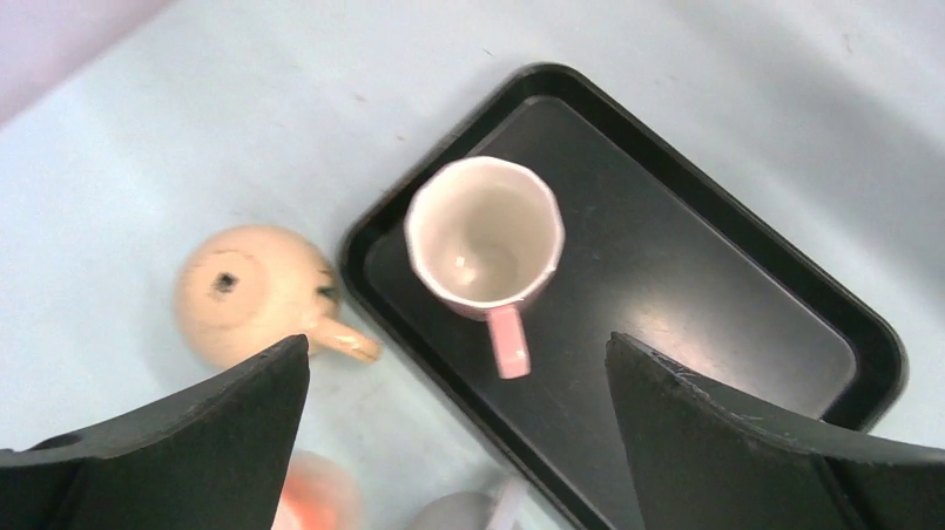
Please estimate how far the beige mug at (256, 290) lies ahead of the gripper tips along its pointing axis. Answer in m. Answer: 0.11 metres
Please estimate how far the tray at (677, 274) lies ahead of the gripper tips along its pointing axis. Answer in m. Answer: 0.16 metres
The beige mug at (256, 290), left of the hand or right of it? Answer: Left
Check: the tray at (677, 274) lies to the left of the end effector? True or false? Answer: False
